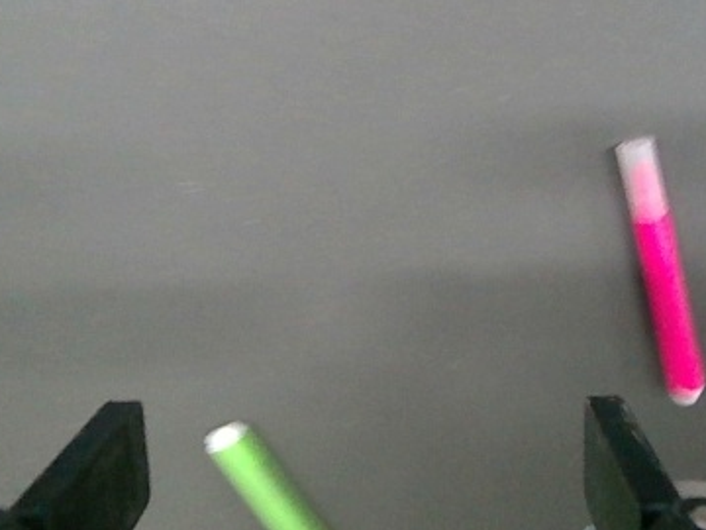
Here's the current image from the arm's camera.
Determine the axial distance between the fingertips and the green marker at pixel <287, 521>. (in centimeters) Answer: 20.5
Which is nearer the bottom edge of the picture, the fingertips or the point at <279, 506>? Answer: the point at <279, 506>
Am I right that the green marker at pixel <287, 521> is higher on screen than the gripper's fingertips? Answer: no
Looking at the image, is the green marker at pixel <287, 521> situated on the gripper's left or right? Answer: left
